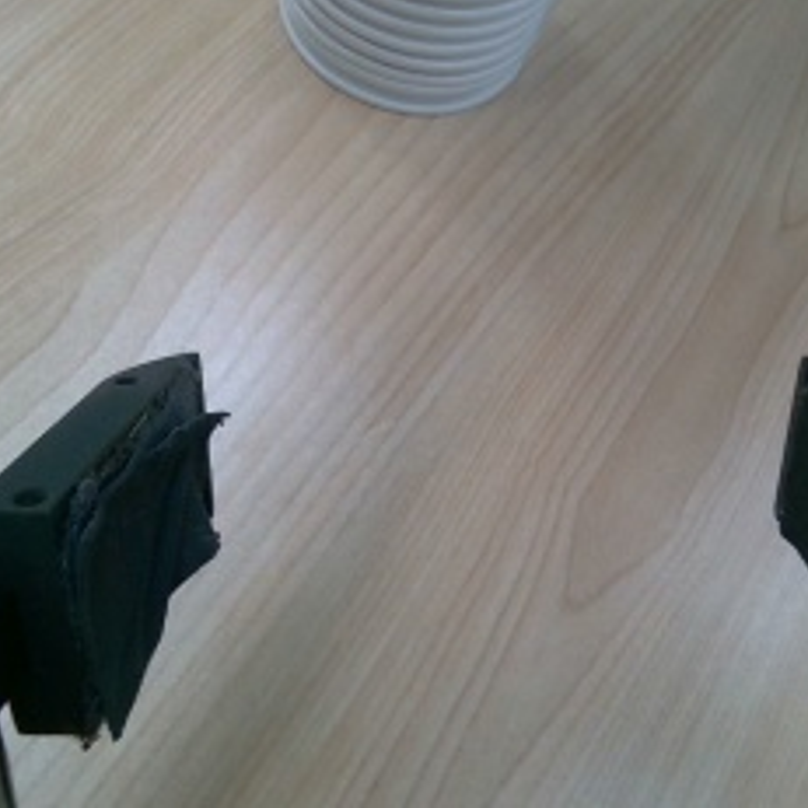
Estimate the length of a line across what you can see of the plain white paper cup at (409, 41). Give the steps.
Physical size ≈ 6.4 cm
Edges: (292, 41), (533, 41)
Size in the image = 533 - 292 = 241 px
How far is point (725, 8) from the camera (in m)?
0.244
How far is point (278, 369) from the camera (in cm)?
17.2
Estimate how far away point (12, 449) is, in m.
0.155
